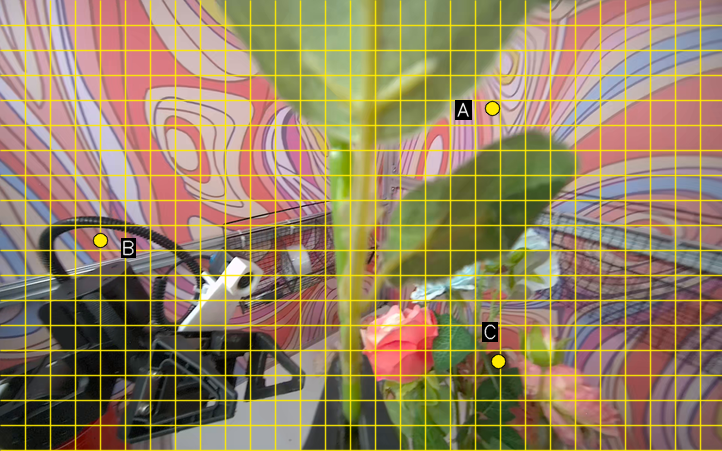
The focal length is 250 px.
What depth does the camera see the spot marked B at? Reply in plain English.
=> Around 50.1 cm.
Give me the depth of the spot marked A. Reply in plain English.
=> 59.6 cm, roughly.
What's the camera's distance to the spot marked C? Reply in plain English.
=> Roughly 23.2 cm from the viewpoint.
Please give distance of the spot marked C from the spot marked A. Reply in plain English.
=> Around 56.2 cm, point to point.
